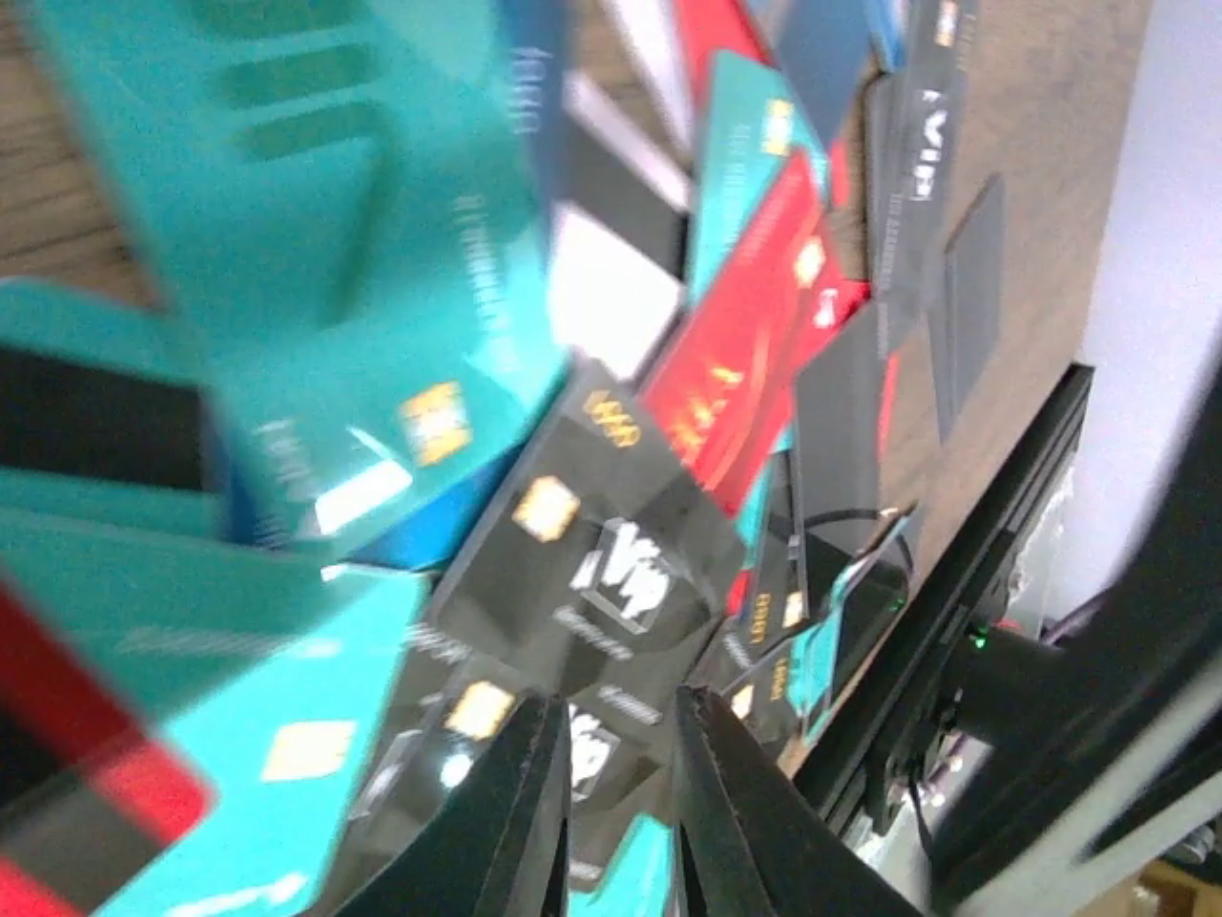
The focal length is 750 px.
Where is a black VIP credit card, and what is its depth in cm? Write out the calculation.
Position in the image: (592, 577)
Endpoints: (537, 686), (672, 453)
Apparent size = sqrt((672 - 537)^2 + (686 - 453)^2) = 269 px
Actual size: about 5.3 cm
Depth = focal length * actual size / apparent size = 750 * 5.3 / 269 = 14.8 cm
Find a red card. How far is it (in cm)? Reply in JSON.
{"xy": [732, 358], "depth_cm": 16.5}
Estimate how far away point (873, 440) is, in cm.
24.8
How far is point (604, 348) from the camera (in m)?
0.135
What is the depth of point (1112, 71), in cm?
39.2
